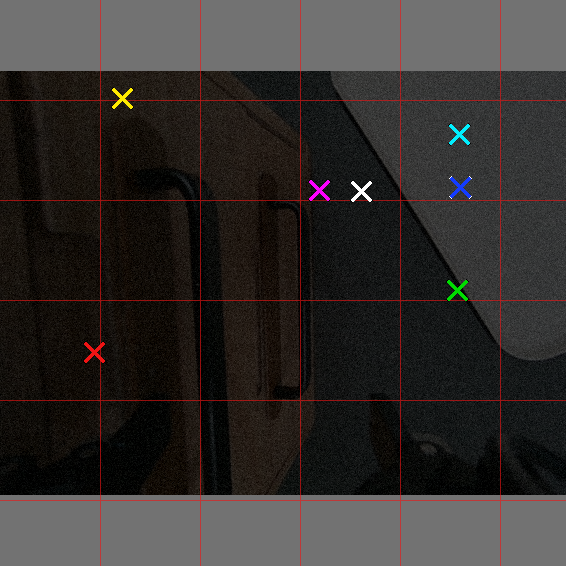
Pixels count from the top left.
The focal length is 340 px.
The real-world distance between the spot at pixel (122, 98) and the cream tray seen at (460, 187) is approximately 32.1cm.
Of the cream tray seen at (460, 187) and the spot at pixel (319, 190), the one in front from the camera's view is the cream tray seen at (460, 187).
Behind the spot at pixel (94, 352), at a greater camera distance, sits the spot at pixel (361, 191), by 25.2cm.
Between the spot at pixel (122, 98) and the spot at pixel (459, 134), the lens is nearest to the spot at pixel (122, 98).
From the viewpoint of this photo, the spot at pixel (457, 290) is 36.0cm away.
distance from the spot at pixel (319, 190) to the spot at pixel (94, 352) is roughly 32.5cm
